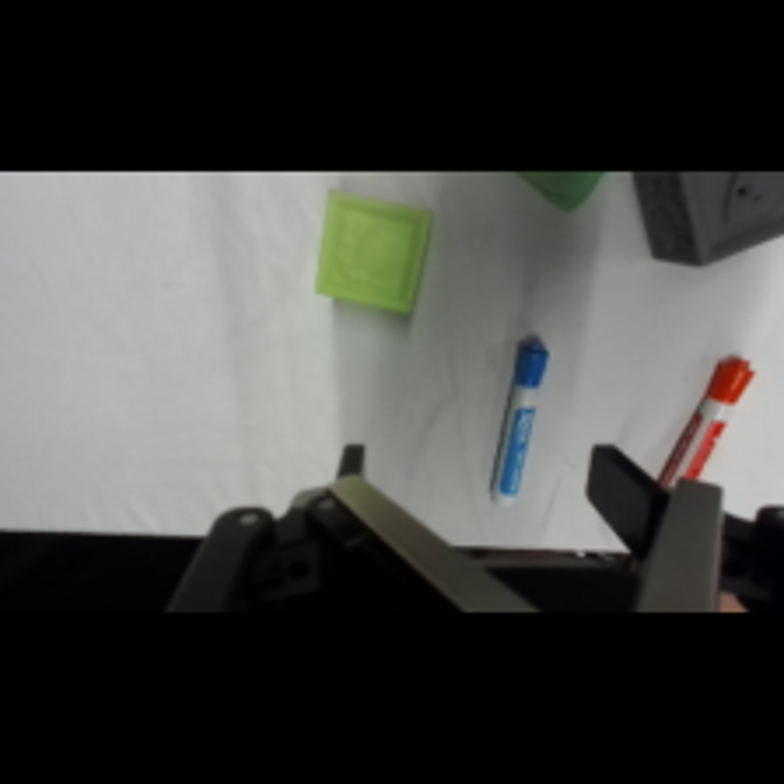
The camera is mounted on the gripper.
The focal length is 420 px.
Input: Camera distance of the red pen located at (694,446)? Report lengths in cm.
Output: 29.6 cm
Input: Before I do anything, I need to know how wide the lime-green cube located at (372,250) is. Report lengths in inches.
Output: 2.1 in
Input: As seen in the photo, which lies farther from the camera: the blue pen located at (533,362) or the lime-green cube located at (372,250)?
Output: the blue pen
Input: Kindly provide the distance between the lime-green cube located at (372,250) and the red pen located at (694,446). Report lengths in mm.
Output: 258 mm
